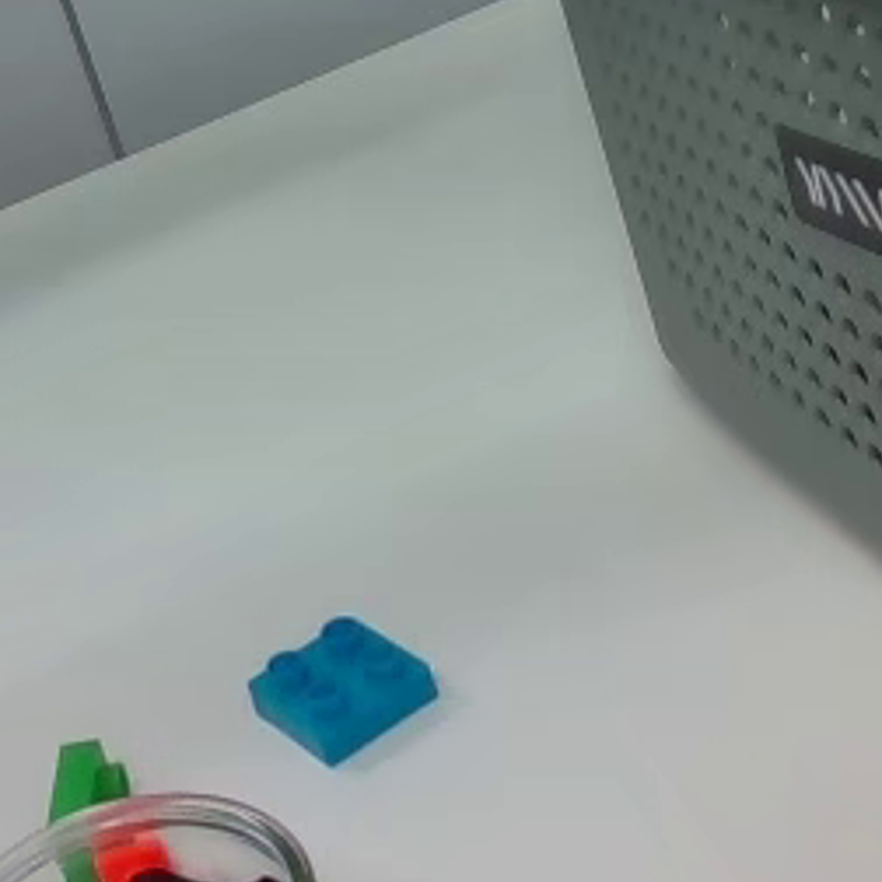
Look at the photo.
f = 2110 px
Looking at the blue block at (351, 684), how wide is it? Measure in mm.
around 34 mm
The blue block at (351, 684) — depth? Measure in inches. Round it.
around 20 in
